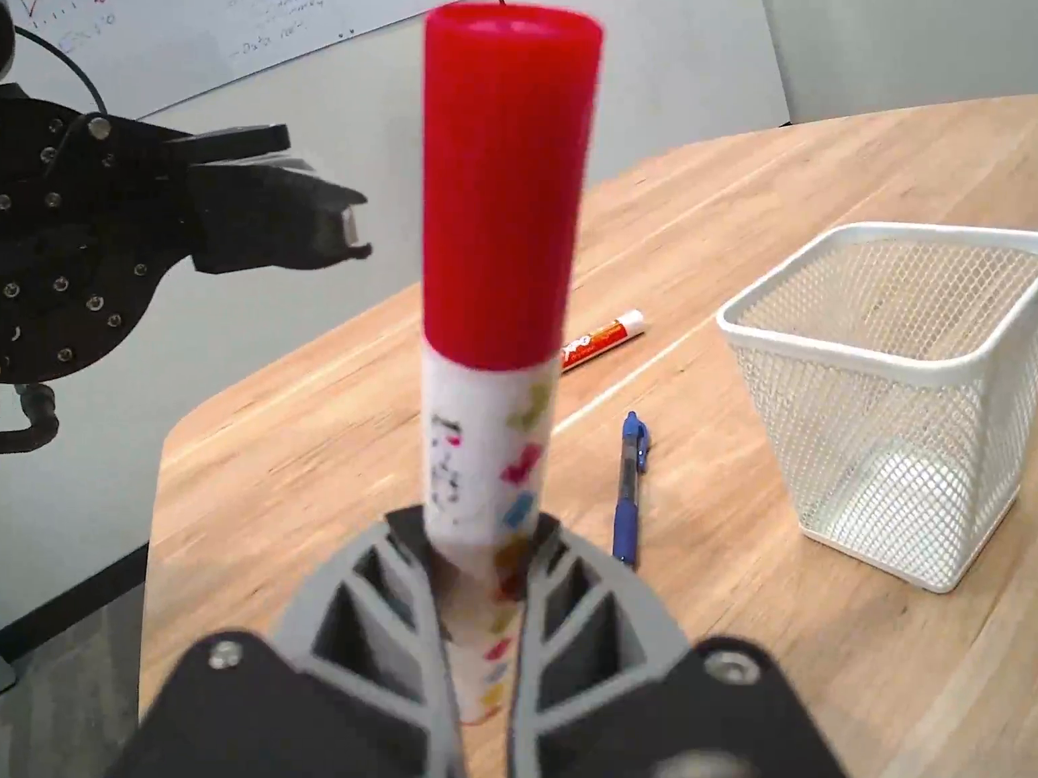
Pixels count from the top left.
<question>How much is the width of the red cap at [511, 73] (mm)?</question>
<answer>17 mm</answer>
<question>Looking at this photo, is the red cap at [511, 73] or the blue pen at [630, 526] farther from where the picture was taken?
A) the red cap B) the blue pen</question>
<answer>B)</answer>
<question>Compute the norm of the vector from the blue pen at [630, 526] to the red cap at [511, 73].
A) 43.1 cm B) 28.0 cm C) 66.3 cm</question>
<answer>B)</answer>
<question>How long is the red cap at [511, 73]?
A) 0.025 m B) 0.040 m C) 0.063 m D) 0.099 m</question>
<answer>B)</answer>
